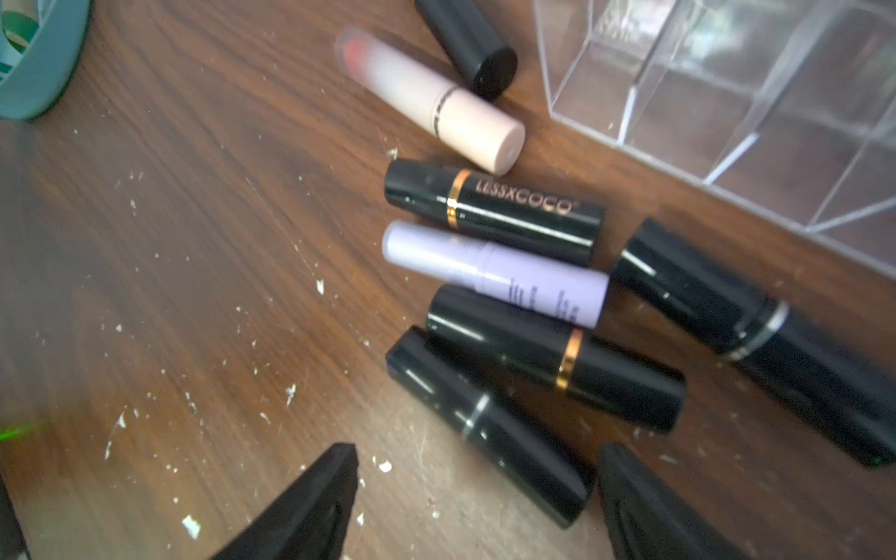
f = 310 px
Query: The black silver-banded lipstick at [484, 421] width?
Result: 1.8 cm
